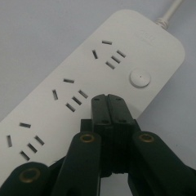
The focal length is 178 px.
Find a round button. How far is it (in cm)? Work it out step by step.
Pixel: (139, 78)
Opposite edges: (130, 78), (150, 78)
Span in pixels = 150 - 130 = 20 px
Physical span ≈ 1.4 cm
Depth = focal length × physical span / span in pixels = 178 × 1.4 / 20 = 12.5 cm
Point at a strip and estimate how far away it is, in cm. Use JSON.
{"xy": [49, 110], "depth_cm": 12.0}
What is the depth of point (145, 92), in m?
0.124
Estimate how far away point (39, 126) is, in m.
0.117
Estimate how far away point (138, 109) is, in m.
0.121
